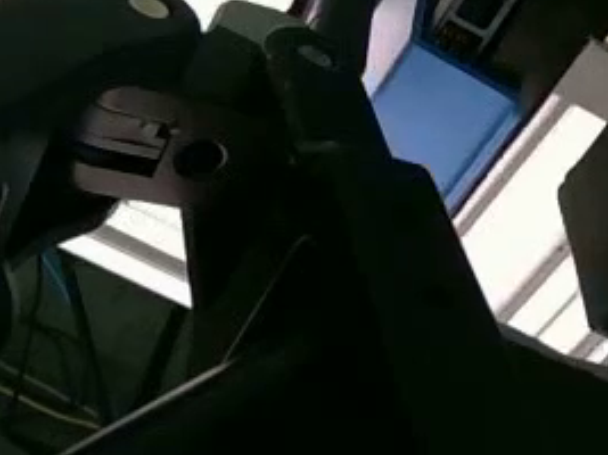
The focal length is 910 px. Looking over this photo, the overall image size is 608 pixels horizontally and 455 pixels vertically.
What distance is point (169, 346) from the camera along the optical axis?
1.452 metres

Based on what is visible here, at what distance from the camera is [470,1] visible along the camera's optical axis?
0.440 feet

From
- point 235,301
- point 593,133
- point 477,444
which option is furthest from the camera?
point 593,133

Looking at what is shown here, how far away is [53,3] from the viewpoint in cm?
9.7

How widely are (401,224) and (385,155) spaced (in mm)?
15

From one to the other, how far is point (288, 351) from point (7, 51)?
4.0cm

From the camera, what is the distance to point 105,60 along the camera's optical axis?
9.4 centimetres

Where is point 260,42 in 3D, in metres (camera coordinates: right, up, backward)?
(-0.005, 0.023, -0.113)

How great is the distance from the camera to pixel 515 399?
0.241 feet

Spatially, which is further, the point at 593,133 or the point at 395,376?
the point at 593,133

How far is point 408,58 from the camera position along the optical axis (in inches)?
5.42

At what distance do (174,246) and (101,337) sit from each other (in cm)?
123.3

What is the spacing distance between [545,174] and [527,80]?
0.202 metres

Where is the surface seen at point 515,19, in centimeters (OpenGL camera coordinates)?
(3.2, 3.2, -13.4)

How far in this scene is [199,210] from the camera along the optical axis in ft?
0.349

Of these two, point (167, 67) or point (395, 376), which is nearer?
point (395, 376)

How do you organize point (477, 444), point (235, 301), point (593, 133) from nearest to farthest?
point (477, 444) < point (235, 301) < point (593, 133)

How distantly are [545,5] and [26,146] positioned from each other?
81mm

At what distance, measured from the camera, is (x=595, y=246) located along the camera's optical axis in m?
0.138

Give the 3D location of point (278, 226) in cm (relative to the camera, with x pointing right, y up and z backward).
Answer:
(-0.2, 0.0, -9.7)

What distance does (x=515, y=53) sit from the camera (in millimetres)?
138
